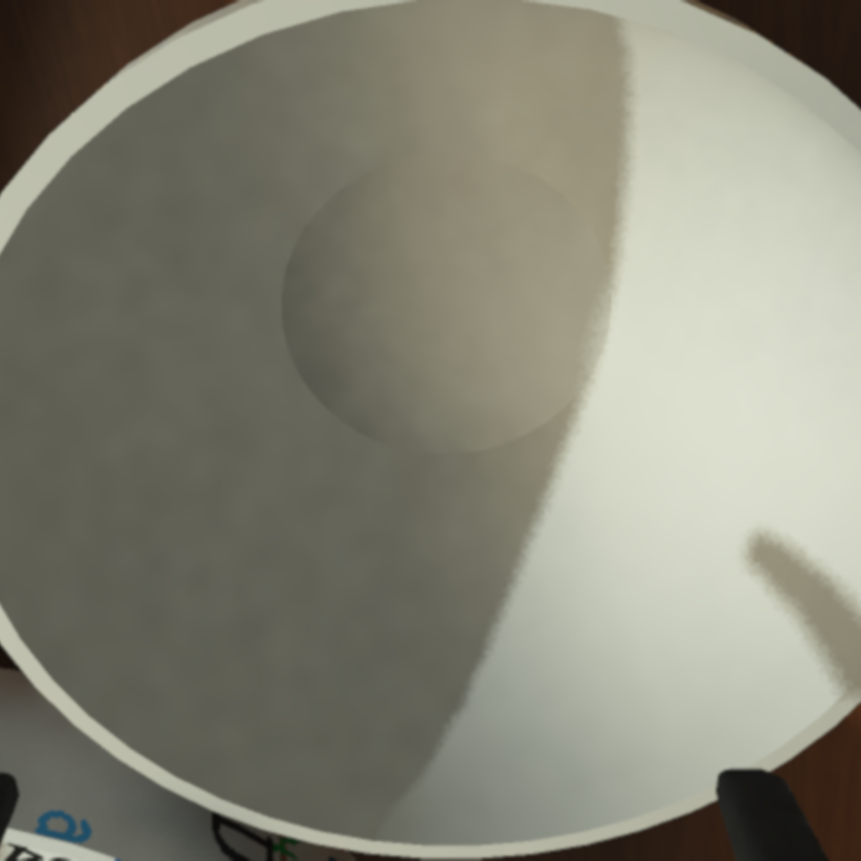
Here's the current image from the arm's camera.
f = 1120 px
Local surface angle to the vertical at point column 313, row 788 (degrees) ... 2
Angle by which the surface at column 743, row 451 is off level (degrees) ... 54
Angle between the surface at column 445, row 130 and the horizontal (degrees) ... 37
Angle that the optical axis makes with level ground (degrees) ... 59
